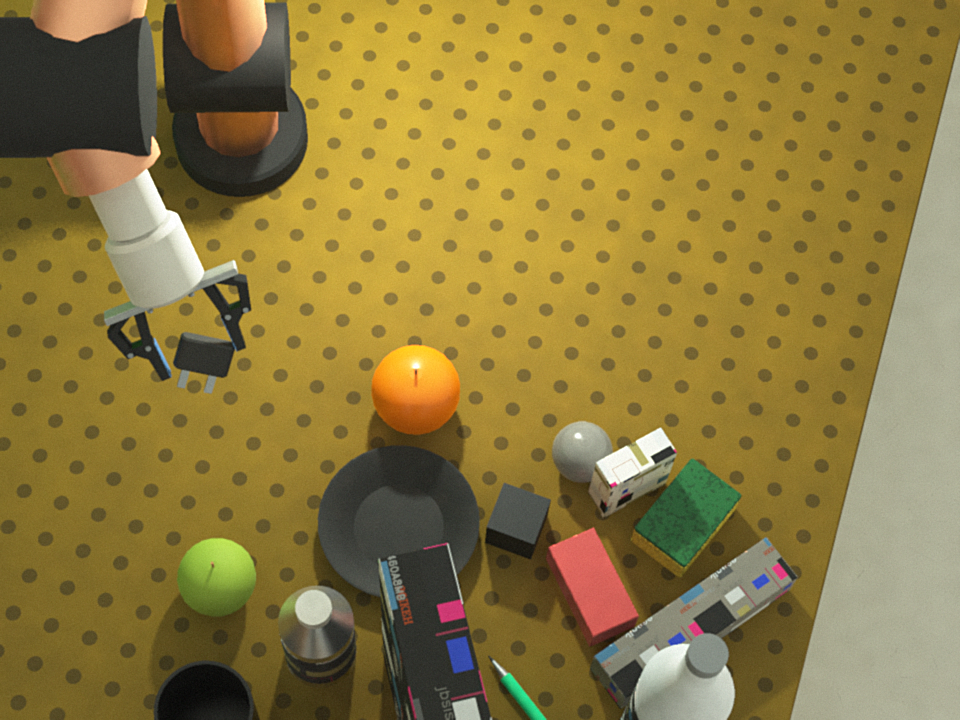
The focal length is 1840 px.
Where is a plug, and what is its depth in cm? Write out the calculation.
Location: (203, 358)
Endpoints: (174, 357), (228, 369)
Apparent size = √((228 − 174)² + (369 − 357)²) = 55 px
Actual size ≈ 4.4 cm
Distance = focal length × actual size ÷ apparent size = 1840 × 4.4 ÷ 55 = 147.2 cm
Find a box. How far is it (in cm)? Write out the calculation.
Location: (696, 616)
Endpoints: (603, 685), (782, 559)
Apparent size = √((782 − 603)² + (685 − 559)²) = 219 px
Actual size ≈ 20.0 cm
Distance = focal length × actual size ÷ apparent size = 1840 × 20.0 ÷ 219 = 168.0 cm
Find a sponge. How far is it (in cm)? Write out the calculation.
Location: (685, 517)
Endpoints: (653, 557), (718, 477)
Apparent size = √((718 − 653)² + (557 − 477)²) = 103 px
Actual size ≈ 9.6 cm
Distance = focal length × actual size ÷ apparent size = 1840 × 9.6 ÷ 103 = 171.5 cm
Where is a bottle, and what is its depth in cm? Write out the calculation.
Location: (318, 636)
Endpoints: (282, 643), (354, 629)
Apparent size = √((354 − 282)² + (643 − 629)²) = 73 px
Actual size ≈ 6.1 cm
Distance = focal length × actual size ÷ apparent size = 1840 × 6.1 ÷ 73 = 153.8 cm
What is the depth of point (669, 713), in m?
1.440
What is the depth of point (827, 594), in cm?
244.0
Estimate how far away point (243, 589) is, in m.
1.632
